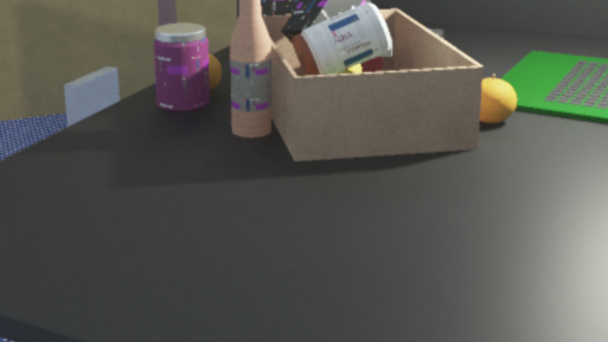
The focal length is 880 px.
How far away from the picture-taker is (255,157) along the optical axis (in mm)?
1224

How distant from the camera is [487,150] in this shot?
1.258m

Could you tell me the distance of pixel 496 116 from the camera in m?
1.333

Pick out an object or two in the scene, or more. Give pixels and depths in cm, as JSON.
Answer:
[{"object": "jar", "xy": [342, 41], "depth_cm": 125.6}, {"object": "laptop", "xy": [598, 78], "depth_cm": 153.7}, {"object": "bottle", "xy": [251, 66], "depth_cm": 125.6}]

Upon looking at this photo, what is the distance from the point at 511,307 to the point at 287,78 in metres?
0.483

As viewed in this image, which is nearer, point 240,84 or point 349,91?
point 349,91

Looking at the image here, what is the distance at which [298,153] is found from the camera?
3.971 feet

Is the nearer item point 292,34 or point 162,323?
point 162,323

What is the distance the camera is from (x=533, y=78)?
5.053ft

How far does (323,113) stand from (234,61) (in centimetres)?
16.5

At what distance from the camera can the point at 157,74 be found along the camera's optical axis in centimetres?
138.8

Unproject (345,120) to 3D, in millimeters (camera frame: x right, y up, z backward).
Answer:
(57, 69, -1206)

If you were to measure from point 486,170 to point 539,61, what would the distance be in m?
0.521

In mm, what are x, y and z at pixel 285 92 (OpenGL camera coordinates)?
(-25, 111, -1240)

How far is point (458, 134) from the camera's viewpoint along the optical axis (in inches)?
49.15

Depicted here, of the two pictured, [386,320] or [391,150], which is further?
[391,150]

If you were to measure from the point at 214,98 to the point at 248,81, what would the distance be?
219mm

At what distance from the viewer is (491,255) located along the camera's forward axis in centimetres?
97.5
